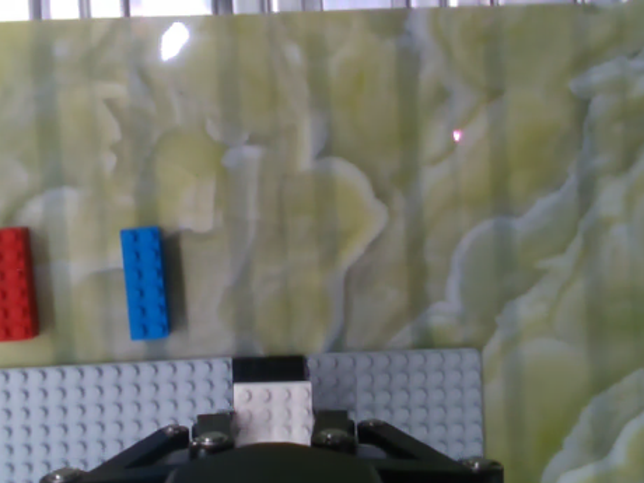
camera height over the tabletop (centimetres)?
It's 28.4 centimeters up.

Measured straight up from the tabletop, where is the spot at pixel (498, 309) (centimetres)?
Its height is 0.0 centimeters.

